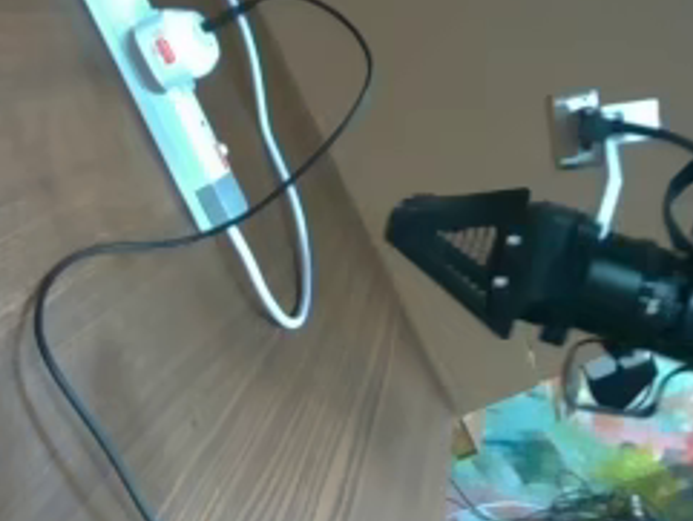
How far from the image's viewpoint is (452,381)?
1124 millimetres

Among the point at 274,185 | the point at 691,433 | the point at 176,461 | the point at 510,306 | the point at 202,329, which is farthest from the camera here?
the point at 691,433

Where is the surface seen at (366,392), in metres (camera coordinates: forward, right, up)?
(0.841, 0.019, -0.115)

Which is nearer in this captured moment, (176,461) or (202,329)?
(176,461)

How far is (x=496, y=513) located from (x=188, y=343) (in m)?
2.550

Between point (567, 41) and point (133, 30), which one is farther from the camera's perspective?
point (567, 41)

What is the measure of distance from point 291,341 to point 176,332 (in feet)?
0.552

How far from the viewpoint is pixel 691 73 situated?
95.1 centimetres

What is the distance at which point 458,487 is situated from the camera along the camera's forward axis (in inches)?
115.63

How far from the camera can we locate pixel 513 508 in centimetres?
292.9

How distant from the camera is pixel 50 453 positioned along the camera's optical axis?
415mm

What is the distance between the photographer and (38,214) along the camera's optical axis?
47.4 cm

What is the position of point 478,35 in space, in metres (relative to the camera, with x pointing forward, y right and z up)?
(0.976, 0.142, 0.240)

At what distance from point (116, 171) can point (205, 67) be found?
0.335ft

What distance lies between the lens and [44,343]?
441 millimetres

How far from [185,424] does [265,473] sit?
3.41 inches

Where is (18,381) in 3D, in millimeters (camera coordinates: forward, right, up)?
(415, -140, -51)

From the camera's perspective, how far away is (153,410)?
505 millimetres

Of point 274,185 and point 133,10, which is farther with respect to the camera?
point 274,185

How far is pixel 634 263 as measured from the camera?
0.469m

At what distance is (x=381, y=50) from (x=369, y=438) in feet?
1.398

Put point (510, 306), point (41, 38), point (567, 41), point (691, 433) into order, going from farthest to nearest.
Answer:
point (691, 433) → point (567, 41) → point (41, 38) → point (510, 306)

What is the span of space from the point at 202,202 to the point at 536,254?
283 mm
